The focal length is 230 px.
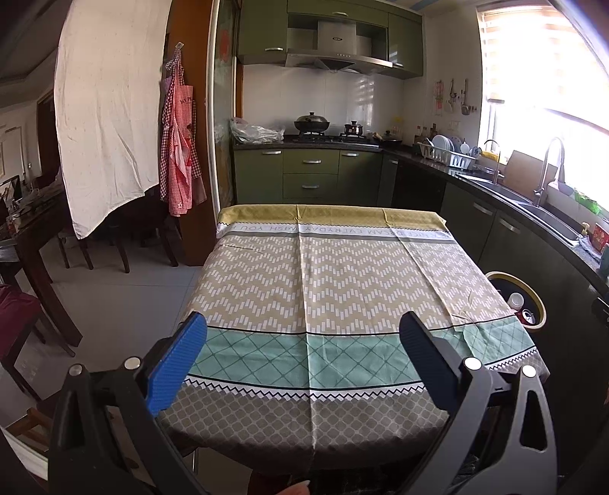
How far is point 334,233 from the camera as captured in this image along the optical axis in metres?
0.55

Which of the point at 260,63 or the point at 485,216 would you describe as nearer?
the point at 485,216

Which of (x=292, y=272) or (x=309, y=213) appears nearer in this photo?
(x=292, y=272)

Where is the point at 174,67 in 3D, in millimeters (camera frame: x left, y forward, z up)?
(726, 874, 1034)

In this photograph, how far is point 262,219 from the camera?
1.992ft

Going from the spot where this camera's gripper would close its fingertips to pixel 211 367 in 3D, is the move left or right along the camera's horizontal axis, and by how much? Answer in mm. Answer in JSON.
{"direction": "left", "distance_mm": 111}

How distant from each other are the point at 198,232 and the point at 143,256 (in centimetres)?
71.3

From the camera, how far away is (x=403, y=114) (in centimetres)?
204.5

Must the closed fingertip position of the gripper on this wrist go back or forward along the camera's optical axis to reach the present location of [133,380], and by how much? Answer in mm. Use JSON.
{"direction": "back", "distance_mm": 77}

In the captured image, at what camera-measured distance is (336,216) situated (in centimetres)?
61.5

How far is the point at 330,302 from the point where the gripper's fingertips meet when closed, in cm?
23.4

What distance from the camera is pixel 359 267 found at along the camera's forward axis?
0.43 meters

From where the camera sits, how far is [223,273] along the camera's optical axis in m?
0.41

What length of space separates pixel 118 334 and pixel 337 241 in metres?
1.34

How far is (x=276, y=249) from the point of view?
1.592 ft

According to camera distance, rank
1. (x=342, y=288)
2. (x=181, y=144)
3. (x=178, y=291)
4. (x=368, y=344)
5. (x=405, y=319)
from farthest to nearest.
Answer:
1. (x=178, y=291)
2. (x=181, y=144)
3. (x=342, y=288)
4. (x=368, y=344)
5. (x=405, y=319)

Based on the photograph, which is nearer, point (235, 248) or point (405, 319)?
point (405, 319)

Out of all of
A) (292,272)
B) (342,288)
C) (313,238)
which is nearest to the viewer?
(342,288)

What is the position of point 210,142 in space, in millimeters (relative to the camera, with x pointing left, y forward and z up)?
(514, 1147, 597)

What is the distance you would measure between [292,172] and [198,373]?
1.79 meters

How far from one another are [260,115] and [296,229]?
76.70 inches

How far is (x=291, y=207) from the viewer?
2.048ft

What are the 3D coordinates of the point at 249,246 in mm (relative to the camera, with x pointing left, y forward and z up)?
(114, 493, 7)

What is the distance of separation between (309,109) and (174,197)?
1579 mm

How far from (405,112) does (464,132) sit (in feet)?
2.81

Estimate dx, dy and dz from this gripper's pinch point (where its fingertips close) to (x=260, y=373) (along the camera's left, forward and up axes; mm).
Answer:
(48, 115, -111)

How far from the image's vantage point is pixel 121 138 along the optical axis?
2.297 ft
